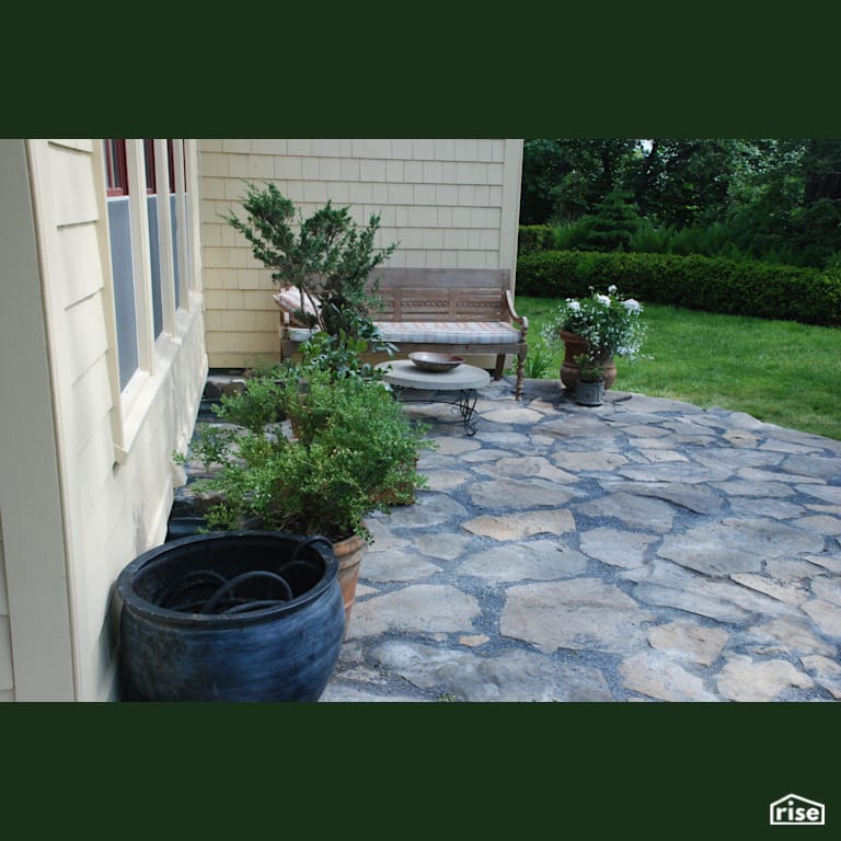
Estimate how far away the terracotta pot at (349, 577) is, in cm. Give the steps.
Opposite edges: (364, 539), (345, 630)
Physical size ~ 32.3 cm
Size in the image = sqrt((364 - 345)**2 + (630 - 539)**2) = 93 px
Focal length ~ 860 px
Distance = focal length * physical size / size in the image = 860 * 32.3 / 93 = 298.7 cm
